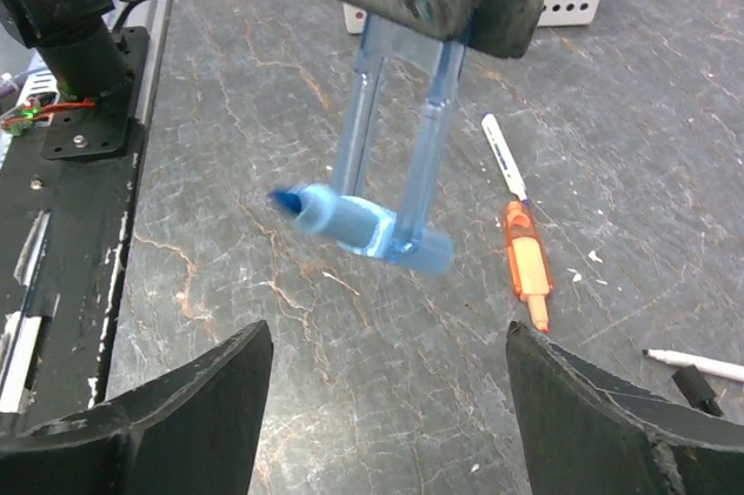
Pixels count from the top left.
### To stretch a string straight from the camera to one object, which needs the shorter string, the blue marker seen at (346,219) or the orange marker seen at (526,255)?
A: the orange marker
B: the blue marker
B

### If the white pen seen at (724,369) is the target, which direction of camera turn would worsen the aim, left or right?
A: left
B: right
A

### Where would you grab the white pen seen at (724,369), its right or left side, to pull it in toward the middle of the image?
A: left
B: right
A

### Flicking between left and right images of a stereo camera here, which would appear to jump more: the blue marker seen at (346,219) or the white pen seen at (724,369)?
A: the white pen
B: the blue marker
B

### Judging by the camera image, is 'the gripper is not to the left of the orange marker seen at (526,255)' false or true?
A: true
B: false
B

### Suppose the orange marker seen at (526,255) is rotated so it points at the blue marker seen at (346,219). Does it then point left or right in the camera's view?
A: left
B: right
A

